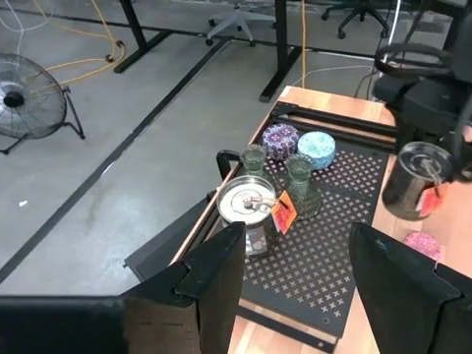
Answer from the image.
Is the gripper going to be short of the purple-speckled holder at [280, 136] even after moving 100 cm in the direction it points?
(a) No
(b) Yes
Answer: a
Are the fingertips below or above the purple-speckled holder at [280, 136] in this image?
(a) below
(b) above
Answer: a
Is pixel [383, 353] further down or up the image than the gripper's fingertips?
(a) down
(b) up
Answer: a
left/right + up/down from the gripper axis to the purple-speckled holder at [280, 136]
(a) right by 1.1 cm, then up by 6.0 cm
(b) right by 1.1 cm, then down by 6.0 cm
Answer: b
